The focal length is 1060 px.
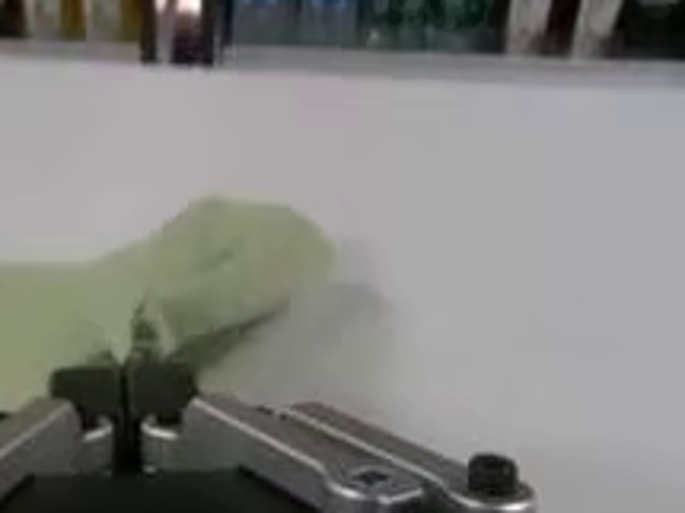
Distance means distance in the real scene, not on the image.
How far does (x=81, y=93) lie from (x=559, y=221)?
0.16 m

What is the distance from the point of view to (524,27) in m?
1.23

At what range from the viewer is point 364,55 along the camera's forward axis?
1.23 m

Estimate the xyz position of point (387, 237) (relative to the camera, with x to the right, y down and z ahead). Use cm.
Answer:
(1.2, -0.6, 31.7)

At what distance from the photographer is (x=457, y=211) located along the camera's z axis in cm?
33.0

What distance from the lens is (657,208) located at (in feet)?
1.12

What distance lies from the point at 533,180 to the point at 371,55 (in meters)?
0.91

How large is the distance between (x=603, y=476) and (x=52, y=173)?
0.18 metres

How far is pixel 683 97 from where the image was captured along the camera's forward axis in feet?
1.31

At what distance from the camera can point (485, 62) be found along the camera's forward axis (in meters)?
1.22

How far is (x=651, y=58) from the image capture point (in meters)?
1.26

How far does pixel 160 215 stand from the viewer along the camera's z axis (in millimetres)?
312

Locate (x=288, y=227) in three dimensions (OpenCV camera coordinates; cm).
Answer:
(-1.7, -0.8, 30.8)

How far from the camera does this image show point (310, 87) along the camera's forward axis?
14.79 inches

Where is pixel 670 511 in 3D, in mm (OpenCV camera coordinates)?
(70, 56, 250)

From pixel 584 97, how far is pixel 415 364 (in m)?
0.16
